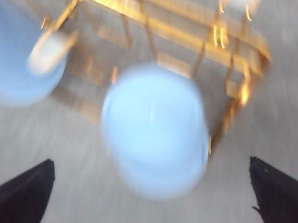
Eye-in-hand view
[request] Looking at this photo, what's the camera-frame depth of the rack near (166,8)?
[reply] 12.8 inches.
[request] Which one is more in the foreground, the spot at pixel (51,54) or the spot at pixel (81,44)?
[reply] The spot at pixel (51,54).
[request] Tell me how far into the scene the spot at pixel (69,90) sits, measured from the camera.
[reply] 12.6 inches.
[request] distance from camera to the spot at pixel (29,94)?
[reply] 10.7 inches.
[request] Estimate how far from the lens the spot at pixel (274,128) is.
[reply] 11.2 inches.
